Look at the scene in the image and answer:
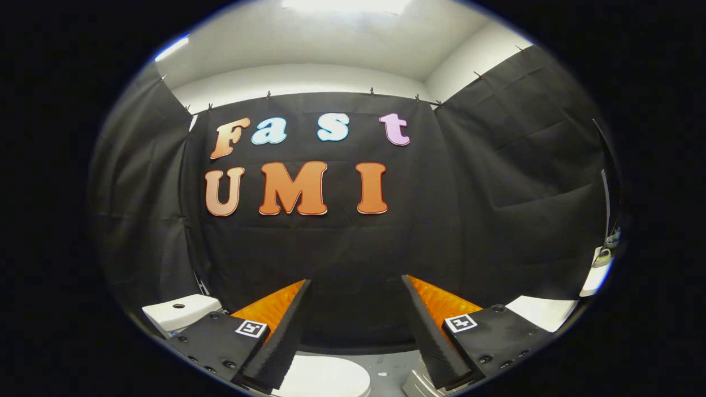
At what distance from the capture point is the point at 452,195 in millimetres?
1094

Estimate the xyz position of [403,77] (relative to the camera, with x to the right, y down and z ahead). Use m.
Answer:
(0.824, -2.338, 2.374)

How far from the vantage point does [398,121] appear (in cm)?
127.1

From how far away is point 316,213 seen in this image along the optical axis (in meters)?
1.019

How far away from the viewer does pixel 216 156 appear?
1049mm

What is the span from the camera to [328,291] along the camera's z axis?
0.919 m

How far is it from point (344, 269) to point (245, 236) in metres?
0.628

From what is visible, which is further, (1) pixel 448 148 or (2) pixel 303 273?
(1) pixel 448 148

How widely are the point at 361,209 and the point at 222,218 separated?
0.885 m

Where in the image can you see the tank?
(181, 312)

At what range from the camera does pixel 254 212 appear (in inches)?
38.70

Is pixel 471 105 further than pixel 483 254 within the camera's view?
Yes

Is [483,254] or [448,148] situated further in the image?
[448,148]

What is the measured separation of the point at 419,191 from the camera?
1.116m

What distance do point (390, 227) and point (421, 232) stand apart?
7.88 inches

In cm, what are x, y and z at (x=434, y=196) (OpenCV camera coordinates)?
(51.8, -1.7, 109.5)

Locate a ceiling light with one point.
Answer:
(347, 3)

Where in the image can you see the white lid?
[321, 379]

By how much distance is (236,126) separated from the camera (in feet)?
3.704

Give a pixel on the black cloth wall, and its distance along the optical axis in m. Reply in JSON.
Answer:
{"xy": [350, 250], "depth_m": 0.986}

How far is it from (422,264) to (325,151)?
991 mm
